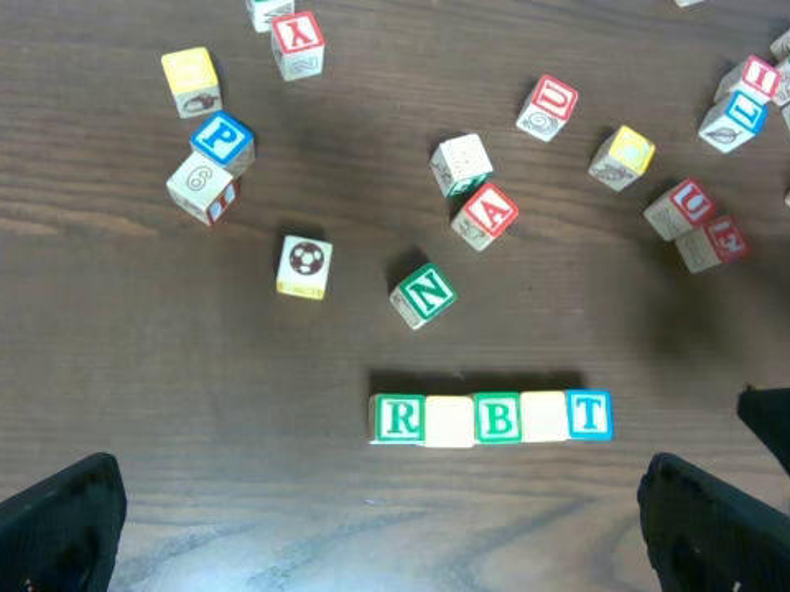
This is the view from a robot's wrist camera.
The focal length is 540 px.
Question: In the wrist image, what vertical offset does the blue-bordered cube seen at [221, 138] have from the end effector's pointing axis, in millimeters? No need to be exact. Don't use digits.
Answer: thirteen millimetres up

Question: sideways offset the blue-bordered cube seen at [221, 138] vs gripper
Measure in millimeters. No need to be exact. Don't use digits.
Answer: ninety-nine millimetres left

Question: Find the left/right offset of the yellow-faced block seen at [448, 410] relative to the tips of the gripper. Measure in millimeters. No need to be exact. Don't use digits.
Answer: forty-four millimetres right

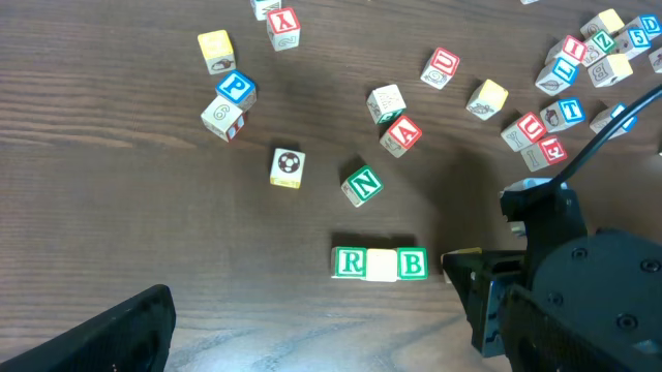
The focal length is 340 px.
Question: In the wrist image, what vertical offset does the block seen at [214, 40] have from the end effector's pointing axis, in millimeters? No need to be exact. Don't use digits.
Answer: fifty-six millimetres up

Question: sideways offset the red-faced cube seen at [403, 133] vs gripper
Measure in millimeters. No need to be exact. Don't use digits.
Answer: seventy-five millimetres right

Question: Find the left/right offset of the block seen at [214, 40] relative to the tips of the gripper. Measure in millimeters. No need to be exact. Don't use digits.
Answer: one hundred twenty-three millimetres left

